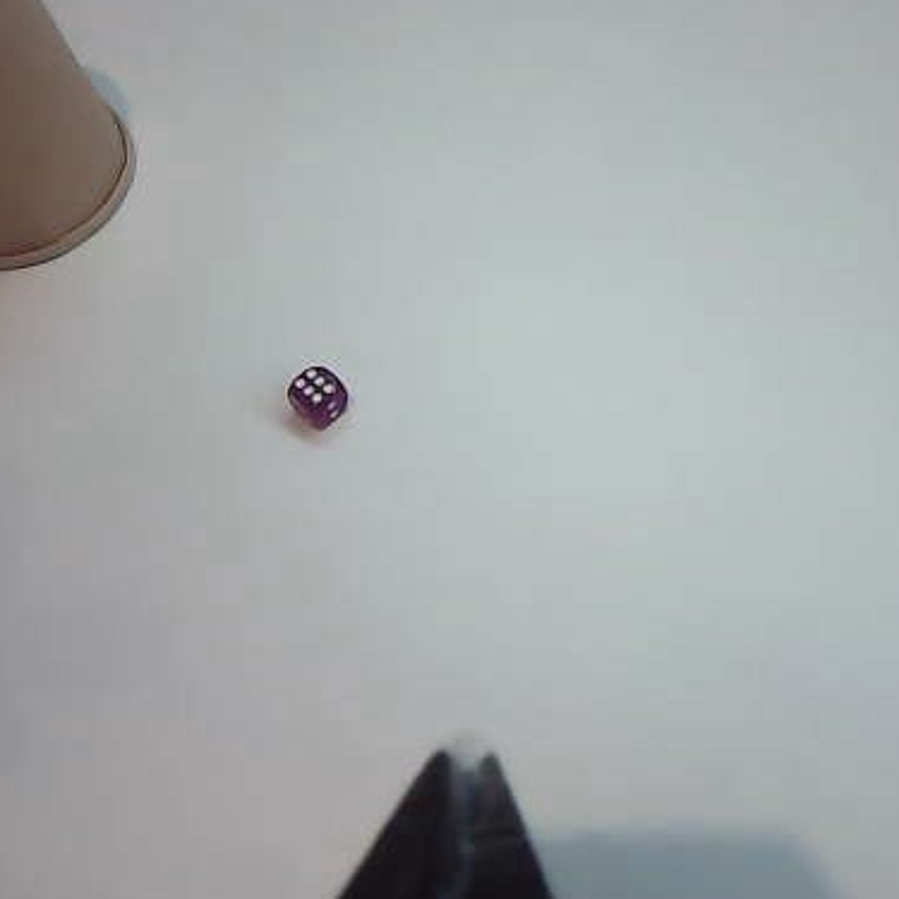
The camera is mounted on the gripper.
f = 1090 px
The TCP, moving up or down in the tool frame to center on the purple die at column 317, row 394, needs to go 0.084 m down.
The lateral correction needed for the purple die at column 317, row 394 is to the left.
